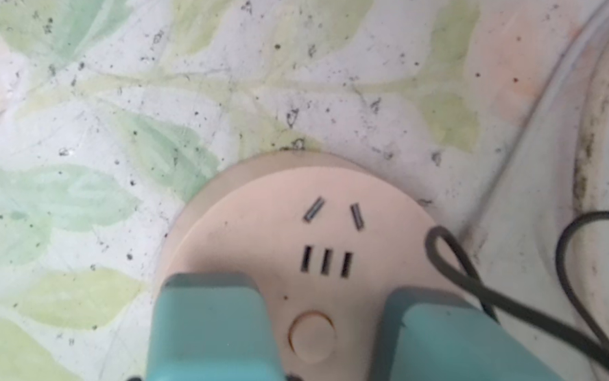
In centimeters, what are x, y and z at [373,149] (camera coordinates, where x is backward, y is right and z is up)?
(-17.5, 2.3, 1.4)

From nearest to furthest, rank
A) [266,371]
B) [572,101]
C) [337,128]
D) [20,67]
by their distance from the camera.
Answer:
[266,371] → [20,67] → [337,128] → [572,101]

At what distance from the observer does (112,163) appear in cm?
15.1

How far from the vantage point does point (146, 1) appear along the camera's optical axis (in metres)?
0.142

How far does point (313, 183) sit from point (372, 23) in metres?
0.061

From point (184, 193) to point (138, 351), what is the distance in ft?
0.190

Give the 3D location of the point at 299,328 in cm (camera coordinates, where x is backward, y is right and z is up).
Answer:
(-14.8, -0.3, -3.9)

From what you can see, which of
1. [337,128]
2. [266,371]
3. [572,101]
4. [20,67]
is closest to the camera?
[266,371]

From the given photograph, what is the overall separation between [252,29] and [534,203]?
12.3cm

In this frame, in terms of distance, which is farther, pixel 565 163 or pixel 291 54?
pixel 565 163

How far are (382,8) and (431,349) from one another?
10.2cm

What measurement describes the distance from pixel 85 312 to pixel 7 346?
30 millimetres

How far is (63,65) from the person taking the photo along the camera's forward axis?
0.458ft

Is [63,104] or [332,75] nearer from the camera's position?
[63,104]

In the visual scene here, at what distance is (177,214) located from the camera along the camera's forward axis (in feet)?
0.527

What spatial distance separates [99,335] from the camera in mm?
162

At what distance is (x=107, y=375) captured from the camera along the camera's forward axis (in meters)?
0.167

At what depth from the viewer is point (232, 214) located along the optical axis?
0.448ft

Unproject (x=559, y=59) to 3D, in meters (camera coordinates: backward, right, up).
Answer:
(-0.185, 0.090, 0.046)

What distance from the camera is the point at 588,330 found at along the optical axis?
21.3cm

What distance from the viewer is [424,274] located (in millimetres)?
158

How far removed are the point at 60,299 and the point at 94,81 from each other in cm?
7.4
